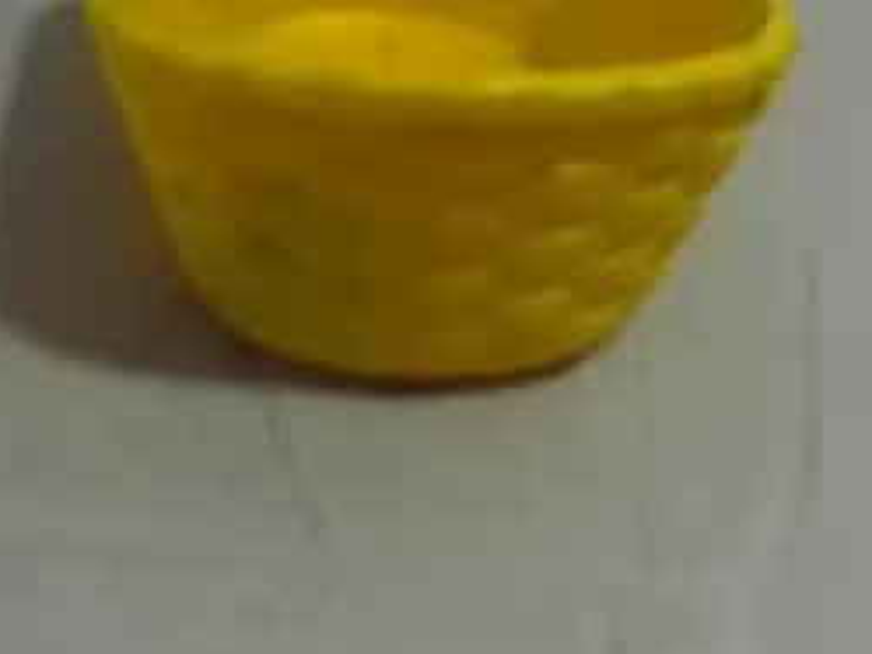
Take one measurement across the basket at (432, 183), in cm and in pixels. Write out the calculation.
Real size: about 17.2 cm
Edges: (110, 92), (775, 92)
Size in the image = 775 - 110 = 665 px
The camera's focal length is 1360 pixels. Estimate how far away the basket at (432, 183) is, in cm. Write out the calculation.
Distance from the camera = focal length * real size / size in the image = 1360 * 17.2 / 665 = 35.2 cm
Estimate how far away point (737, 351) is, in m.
0.430
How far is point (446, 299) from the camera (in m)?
0.361
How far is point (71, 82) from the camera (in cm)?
49.1
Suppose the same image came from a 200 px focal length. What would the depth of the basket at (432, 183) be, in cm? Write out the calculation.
Distance from the camera = focal length * real size / size in the image = 200 * 17.2 / 665 = 5.2 cm
